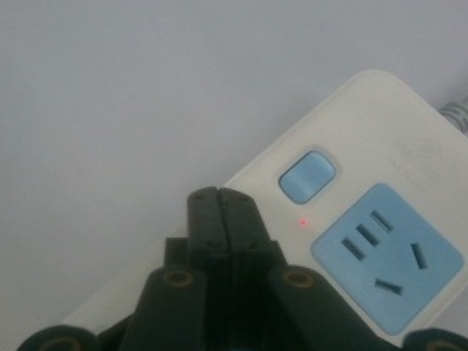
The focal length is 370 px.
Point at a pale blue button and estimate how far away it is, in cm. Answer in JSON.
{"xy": [307, 175], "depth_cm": 11.7}
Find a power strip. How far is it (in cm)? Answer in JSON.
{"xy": [392, 207], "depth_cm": 11.4}
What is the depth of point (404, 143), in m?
0.12
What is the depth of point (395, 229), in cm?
11.2
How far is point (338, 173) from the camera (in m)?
0.12
